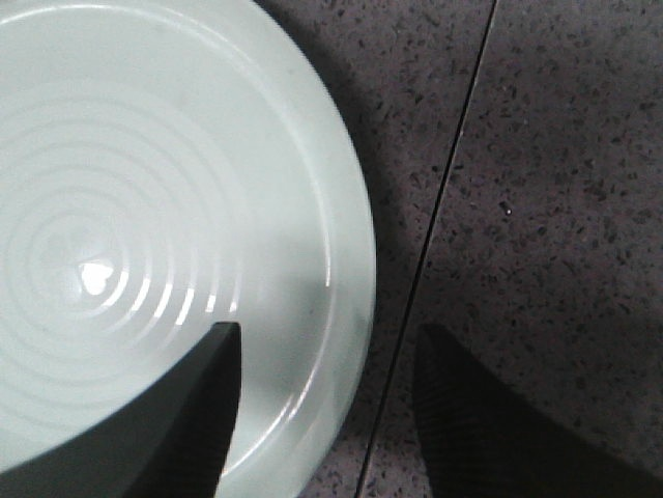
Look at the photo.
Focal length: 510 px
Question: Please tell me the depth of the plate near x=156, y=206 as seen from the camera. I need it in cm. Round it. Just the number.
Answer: 16

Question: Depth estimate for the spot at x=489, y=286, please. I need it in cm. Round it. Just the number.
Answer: 15

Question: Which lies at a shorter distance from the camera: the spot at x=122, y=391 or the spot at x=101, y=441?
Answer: spot at x=101, y=441

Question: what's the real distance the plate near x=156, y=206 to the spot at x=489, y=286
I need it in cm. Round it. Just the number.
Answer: 10

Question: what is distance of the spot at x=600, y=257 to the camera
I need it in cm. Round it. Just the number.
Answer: 15

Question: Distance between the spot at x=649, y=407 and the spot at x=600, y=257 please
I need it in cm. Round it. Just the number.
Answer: 5

